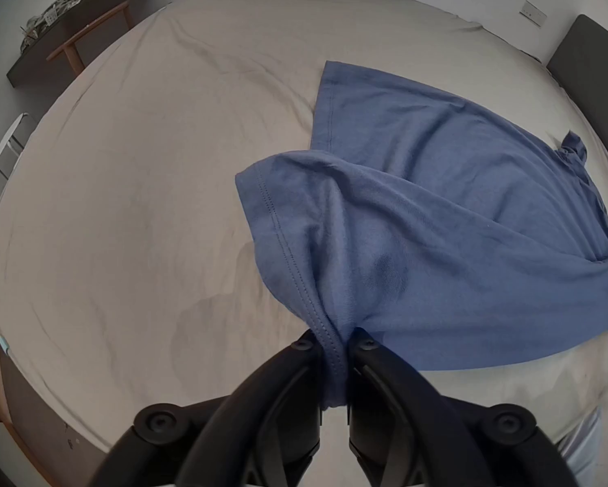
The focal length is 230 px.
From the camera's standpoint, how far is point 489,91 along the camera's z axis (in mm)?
290

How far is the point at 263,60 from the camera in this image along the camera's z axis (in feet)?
0.91

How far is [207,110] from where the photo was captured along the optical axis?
0.24 metres

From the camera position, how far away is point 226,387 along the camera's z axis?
14.8 cm

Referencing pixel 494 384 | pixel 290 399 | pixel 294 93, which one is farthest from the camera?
pixel 294 93

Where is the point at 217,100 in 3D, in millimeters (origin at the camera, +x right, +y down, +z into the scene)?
(-113, -176, 244)

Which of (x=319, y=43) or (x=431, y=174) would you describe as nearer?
(x=431, y=174)

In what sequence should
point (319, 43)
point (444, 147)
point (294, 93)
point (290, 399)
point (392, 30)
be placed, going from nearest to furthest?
1. point (290, 399)
2. point (444, 147)
3. point (294, 93)
4. point (319, 43)
5. point (392, 30)

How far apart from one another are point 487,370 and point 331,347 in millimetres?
177

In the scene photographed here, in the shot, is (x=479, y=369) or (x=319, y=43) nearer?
(x=479, y=369)

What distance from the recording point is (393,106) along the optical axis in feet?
0.78

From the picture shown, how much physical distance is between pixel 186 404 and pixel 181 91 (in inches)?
14.39

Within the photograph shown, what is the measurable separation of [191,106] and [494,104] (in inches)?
19.91

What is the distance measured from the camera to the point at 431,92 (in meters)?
0.25

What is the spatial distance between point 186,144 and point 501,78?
694 millimetres

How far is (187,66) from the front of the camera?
281 millimetres

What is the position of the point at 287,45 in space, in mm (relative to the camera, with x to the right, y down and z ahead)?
(-39, -332, 298)

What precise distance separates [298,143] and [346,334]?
0.19 meters

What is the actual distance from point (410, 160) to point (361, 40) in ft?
1.05

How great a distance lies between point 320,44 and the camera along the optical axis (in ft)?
0.99

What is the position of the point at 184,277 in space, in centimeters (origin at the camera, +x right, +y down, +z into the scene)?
(-9.8, 2.9, 17.5)

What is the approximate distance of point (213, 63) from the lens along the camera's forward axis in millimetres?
279
